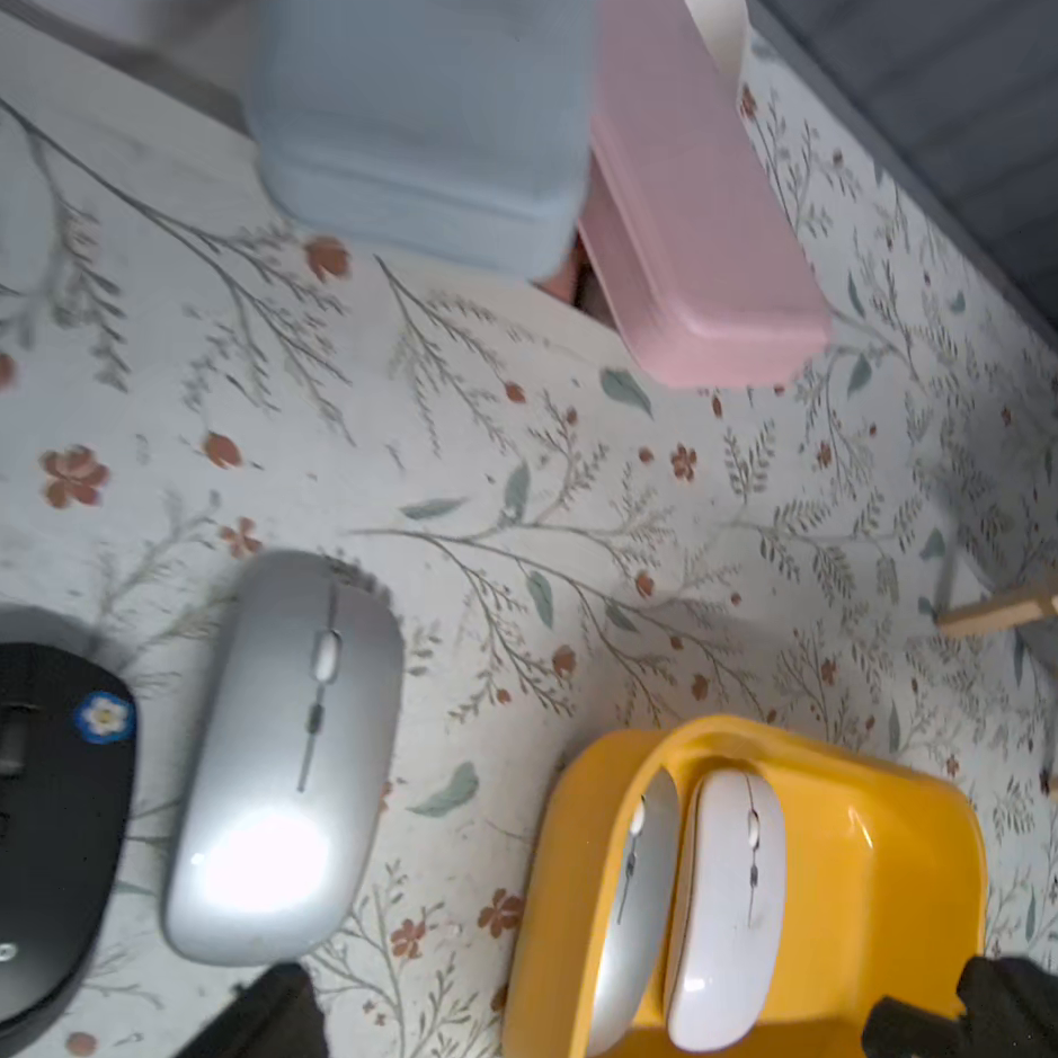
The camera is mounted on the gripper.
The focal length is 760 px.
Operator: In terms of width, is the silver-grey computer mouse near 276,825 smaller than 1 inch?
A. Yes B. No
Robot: B. No
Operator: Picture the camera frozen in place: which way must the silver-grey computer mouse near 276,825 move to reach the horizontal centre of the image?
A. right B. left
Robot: A. right
